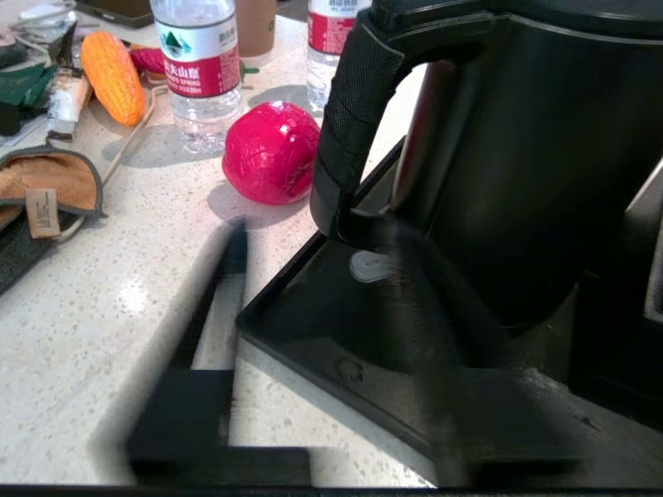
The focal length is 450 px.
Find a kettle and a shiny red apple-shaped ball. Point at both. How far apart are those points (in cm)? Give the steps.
Kettle: pixel (567, 85), depth ≈ 17.2 cm
Shiny red apple-shaped ball: pixel (275, 132), depth ≈ 32.1 cm
Difference in the image plane ≈ 11.7 cm
Depth difference = 32.1 - 17.2 = 14.9 cm
Total distance = sqrt(difference in the image plane^2 + depth difference^2) = sqrt(11.7^2 + 14.9^2) = 18.9 cm
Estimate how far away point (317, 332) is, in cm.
28.5
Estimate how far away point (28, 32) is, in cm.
54.7
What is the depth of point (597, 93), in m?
0.171
